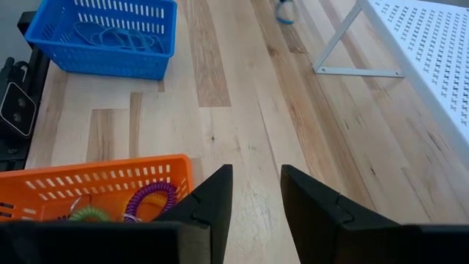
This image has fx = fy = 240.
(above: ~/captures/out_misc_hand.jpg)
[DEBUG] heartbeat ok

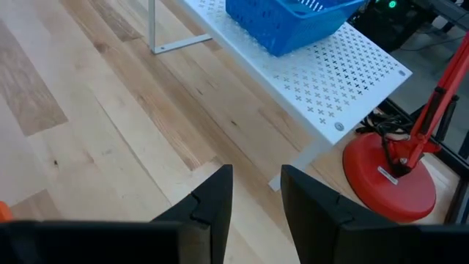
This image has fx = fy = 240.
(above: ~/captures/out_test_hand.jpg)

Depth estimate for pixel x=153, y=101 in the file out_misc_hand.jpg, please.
31.5 centimeters.

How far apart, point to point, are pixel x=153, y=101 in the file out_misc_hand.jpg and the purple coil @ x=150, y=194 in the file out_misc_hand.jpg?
12.9 centimeters.

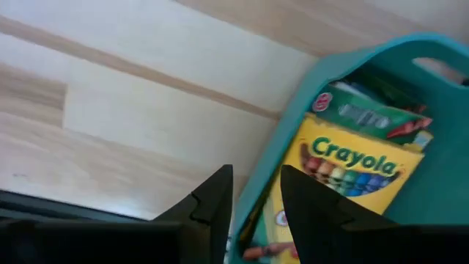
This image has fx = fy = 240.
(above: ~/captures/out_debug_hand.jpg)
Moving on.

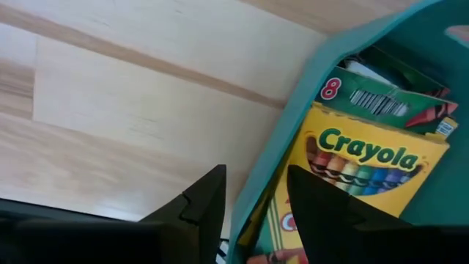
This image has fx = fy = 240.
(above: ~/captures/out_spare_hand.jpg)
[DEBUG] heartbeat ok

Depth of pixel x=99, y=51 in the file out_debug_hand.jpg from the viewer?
12.7 centimeters.

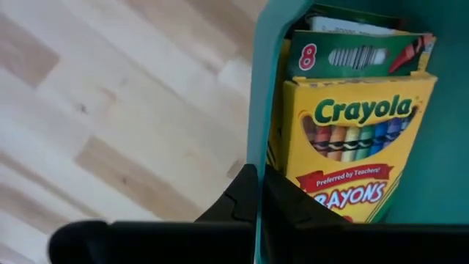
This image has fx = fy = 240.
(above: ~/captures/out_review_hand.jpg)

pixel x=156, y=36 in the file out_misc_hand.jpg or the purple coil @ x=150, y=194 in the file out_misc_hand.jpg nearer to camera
The purple coil @ x=150, y=194 in the file out_misc_hand.jpg.

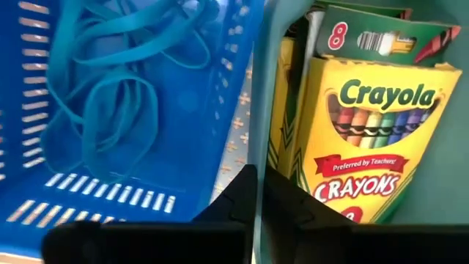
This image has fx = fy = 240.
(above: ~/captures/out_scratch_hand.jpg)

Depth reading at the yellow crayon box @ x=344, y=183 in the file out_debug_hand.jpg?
12.6 centimeters.

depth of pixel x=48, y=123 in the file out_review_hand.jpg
26.4 centimeters.

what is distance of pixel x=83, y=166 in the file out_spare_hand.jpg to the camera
13.5 centimeters.

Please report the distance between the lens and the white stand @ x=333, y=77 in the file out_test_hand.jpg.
27.1 centimeters.

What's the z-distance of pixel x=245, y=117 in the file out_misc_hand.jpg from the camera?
33.8 centimeters.

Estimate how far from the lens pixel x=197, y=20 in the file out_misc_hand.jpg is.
41.7 centimeters.

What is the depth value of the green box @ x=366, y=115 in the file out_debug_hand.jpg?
12.2 centimeters.

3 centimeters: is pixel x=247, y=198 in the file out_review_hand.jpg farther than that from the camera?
Yep.

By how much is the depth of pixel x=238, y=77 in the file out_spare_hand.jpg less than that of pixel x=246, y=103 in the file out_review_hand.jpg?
16.7 centimeters.

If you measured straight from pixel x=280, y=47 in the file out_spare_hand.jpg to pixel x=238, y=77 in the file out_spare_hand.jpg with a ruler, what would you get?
2.6 centimeters.

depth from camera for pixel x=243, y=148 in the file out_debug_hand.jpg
15.7 centimeters.

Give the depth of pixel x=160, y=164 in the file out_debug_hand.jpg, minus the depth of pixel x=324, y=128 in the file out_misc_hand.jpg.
-20.6 centimeters.

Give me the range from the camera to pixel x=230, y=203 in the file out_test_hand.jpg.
9.2 centimeters.

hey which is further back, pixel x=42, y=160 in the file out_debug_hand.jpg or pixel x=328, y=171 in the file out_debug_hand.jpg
Pixel x=42, y=160 in the file out_debug_hand.jpg.

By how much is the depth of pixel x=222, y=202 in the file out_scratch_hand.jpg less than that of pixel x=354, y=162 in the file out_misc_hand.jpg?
27.3 centimeters.

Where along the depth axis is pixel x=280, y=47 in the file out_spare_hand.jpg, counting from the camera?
12.2 centimeters.

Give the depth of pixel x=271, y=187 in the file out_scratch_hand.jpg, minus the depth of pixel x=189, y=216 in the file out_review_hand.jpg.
-21.4 centimeters.

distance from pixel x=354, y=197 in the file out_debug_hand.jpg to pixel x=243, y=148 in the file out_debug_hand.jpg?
7.0 centimeters.

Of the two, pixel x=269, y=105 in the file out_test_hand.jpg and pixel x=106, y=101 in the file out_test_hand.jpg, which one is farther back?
Pixel x=269, y=105 in the file out_test_hand.jpg.

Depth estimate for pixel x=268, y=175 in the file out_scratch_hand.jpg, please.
9.1 centimeters.

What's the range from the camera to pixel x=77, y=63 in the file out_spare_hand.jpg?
11.4 centimeters.

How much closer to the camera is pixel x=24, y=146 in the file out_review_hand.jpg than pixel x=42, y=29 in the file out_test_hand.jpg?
11.5 centimeters.

